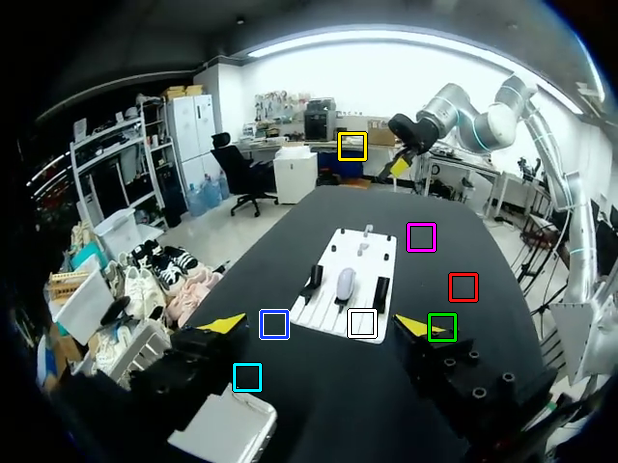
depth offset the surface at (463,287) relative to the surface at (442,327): 6.7 centimetres
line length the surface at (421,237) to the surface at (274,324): 42.6 centimetres
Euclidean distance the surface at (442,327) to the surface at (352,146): 250.3 centimetres
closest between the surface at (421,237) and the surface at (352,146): The surface at (421,237)
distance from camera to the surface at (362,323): 30.3 centimetres
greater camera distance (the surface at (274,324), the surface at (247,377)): The surface at (274,324)
